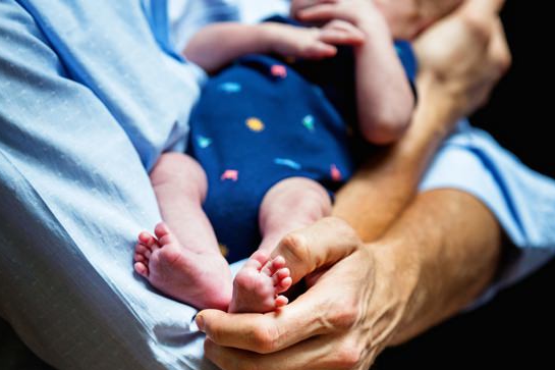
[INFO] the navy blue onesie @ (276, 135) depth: 77.3 centimetres.
